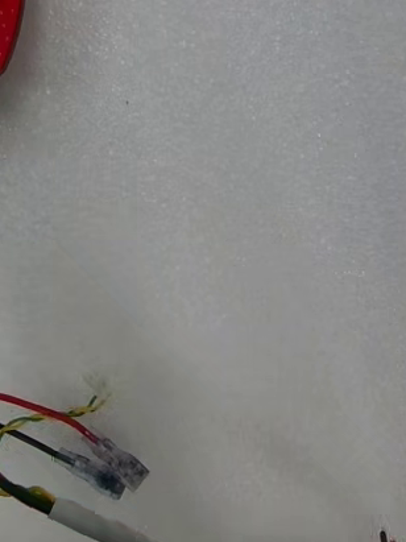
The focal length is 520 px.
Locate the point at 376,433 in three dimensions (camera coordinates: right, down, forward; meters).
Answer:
(0.053, 0.049, 0.155)

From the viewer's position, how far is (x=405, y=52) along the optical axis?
13.9 cm

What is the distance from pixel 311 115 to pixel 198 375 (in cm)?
7.6

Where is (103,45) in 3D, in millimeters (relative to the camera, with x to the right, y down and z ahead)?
(-25, -55, 133)

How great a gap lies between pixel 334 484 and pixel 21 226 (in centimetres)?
12.0

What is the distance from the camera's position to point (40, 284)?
141mm

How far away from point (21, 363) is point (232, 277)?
0.06 metres

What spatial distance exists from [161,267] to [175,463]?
60mm

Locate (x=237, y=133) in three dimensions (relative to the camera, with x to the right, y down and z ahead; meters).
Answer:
(0.009, -0.035, 0.139)

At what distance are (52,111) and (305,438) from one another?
0.12 meters

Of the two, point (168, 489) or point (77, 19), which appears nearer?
point (77, 19)

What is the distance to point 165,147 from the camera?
138mm

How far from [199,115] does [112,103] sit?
0.02 metres

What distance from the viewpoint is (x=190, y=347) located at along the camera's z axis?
14.7cm

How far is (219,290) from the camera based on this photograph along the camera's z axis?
145 millimetres

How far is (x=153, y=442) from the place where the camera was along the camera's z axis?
0.15 metres

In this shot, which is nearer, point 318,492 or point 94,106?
point 94,106

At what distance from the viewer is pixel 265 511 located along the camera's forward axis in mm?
156

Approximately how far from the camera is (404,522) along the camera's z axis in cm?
16.1

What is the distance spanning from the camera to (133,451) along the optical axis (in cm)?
15.0
